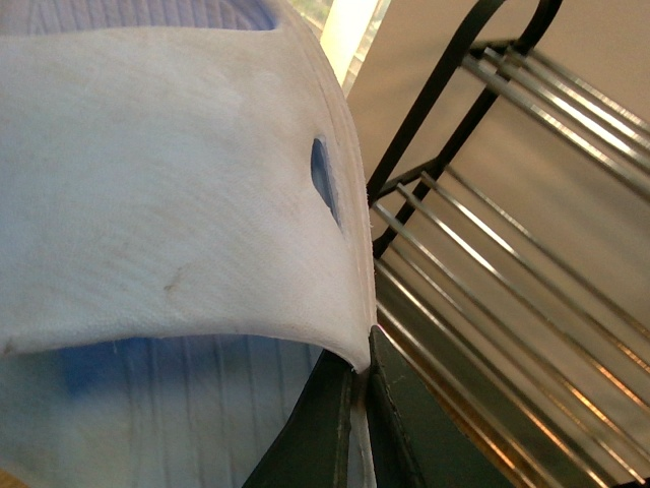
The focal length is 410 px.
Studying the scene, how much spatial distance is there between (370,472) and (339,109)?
0.09 meters

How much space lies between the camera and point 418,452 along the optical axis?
0.06 m

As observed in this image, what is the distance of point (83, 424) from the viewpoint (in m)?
0.12

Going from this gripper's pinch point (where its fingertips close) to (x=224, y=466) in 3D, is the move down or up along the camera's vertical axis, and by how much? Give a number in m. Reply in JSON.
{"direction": "down", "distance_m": 0.037}

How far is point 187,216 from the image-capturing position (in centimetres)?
6.4

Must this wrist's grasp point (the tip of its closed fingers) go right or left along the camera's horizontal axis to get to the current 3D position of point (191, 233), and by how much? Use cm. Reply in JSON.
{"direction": "left", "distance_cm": 2.9}

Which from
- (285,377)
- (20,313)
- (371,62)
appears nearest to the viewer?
(20,313)

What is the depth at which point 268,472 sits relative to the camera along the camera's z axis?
5.8 cm

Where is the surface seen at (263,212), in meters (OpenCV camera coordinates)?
(-0.010, -0.006, 0.069)

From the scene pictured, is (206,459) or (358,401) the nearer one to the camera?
(358,401)

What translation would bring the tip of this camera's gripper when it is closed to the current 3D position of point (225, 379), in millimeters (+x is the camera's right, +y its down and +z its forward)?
(-36, 15, 15)

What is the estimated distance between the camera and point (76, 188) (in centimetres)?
6.4

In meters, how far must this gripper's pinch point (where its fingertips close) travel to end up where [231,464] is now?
0.05

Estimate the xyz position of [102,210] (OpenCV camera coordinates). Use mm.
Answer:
(-35, -6, 63)

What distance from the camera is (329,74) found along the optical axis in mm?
111

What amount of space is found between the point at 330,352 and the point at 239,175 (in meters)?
0.04

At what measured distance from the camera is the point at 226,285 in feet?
0.20

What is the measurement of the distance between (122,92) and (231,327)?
0.05m

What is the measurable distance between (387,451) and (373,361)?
0.02 m

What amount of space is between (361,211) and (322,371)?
0.04m

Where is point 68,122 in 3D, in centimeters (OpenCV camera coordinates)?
(-4.3, -2.1, 6.7)

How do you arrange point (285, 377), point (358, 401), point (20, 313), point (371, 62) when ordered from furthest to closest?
point (371, 62) > point (285, 377) > point (358, 401) > point (20, 313)

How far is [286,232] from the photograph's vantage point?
2.77 inches

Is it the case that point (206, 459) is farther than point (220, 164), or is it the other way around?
point (206, 459)

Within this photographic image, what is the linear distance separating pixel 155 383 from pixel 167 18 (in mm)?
100

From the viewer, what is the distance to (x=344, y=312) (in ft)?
0.25

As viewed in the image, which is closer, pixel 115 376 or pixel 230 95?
pixel 230 95
